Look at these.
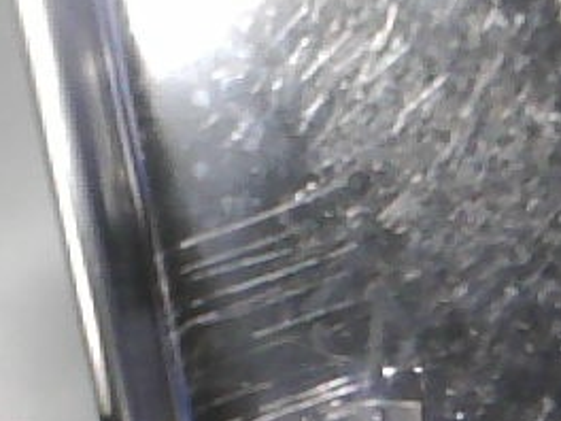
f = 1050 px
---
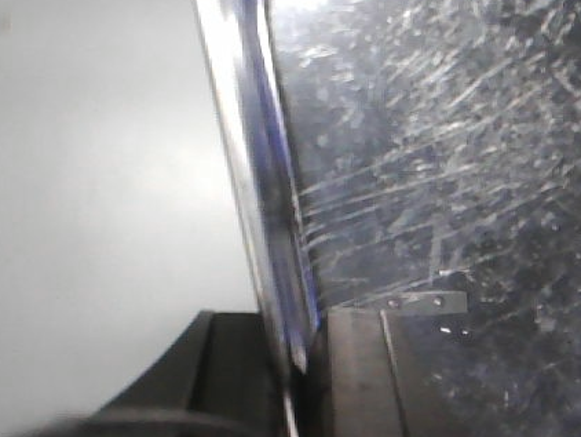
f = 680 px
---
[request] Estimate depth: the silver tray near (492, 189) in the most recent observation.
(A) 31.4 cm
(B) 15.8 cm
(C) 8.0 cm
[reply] (B)
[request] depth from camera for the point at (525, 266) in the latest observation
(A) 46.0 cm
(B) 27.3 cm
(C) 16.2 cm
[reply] (C)
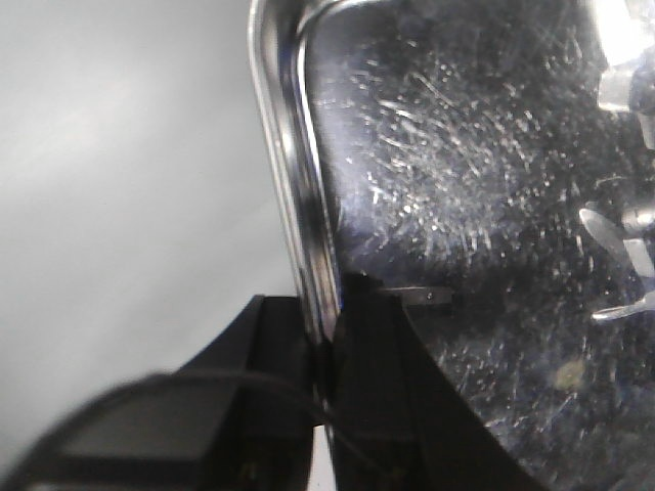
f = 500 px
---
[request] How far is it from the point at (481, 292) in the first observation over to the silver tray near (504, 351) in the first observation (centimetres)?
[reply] 0.9 cm
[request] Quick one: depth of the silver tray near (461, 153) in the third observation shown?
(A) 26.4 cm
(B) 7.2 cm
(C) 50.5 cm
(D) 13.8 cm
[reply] (D)
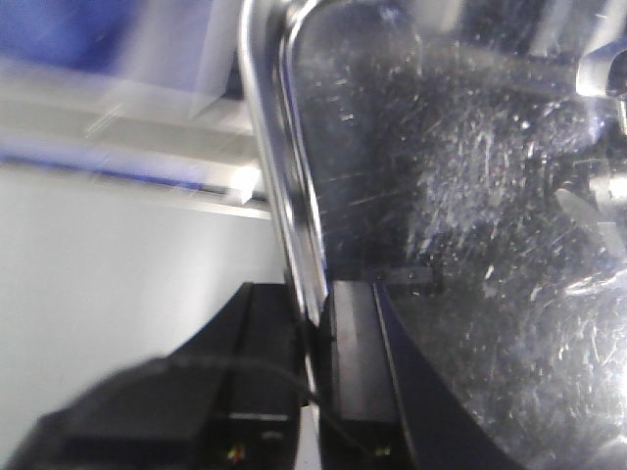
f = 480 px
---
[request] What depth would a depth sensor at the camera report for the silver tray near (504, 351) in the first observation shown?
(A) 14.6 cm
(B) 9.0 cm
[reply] (A)
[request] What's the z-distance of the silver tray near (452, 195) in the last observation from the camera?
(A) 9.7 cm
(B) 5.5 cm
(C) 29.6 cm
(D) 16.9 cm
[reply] (D)
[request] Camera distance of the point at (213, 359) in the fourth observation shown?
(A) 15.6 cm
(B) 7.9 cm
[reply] (B)
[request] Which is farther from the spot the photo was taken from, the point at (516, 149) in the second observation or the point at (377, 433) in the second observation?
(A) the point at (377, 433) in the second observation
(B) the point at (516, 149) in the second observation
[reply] (B)
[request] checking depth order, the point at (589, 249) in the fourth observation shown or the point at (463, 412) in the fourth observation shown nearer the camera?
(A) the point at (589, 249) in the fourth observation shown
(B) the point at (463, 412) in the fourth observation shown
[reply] (B)
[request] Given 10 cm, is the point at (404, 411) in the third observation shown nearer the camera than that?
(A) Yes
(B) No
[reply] (A)
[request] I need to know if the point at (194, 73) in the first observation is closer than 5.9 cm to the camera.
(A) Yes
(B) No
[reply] (B)
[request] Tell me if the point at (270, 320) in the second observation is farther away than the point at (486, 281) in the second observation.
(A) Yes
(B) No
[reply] (B)
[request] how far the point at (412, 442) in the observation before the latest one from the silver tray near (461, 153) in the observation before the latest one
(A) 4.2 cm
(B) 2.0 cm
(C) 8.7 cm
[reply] (C)
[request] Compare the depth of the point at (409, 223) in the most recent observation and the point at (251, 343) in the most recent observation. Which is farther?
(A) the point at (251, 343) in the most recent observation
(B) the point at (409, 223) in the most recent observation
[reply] (B)
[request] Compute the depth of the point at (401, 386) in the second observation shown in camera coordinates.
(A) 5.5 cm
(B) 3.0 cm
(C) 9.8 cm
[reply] (C)
